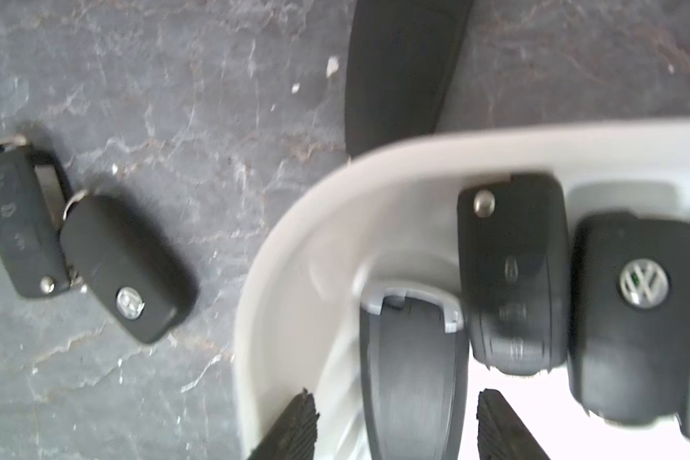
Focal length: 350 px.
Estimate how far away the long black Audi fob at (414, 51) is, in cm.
10.8
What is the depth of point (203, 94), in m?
0.14
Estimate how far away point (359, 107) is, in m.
0.11
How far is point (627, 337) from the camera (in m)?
0.10
